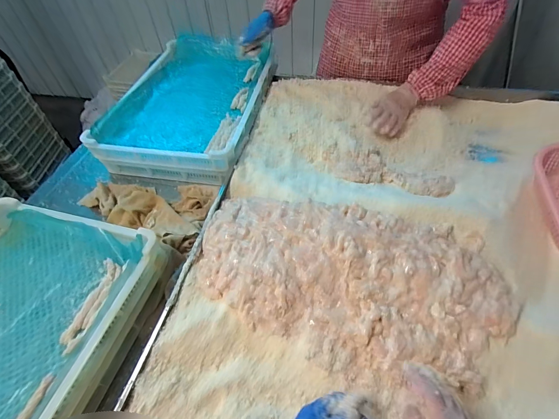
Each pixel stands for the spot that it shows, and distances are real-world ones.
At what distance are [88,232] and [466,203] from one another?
760 millimetres

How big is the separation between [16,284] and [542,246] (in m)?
1.056

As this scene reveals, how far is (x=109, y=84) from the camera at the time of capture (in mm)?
2005

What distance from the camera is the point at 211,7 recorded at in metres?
1.946

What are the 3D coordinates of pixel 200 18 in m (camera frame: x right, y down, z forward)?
(-0.509, -1.227, 2.003)

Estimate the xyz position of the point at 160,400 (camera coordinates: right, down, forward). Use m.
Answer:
(-0.175, 0.280, 0.456)

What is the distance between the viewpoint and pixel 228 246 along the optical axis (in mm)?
575

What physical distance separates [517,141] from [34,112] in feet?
7.001

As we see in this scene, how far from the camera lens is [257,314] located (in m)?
0.509

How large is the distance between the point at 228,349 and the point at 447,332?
34.6 cm

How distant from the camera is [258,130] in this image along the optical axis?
855 millimetres

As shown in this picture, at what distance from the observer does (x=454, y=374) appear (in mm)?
462

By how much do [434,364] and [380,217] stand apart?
9.90 inches

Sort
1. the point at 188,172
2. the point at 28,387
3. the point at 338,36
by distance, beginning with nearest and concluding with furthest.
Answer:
the point at 28,387 → the point at 188,172 → the point at 338,36

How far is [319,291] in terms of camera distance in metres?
0.513

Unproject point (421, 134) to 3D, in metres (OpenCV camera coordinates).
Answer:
(0.400, -0.212, 0.878)

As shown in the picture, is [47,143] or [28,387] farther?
[47,143]

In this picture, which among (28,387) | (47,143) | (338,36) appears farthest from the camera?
(47,143)

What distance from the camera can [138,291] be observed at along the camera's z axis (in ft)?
1.851

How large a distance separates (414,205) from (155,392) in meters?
0.553

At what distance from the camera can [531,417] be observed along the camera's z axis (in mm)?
456

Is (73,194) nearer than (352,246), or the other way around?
(352,246)

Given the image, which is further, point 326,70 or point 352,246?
point 326,70
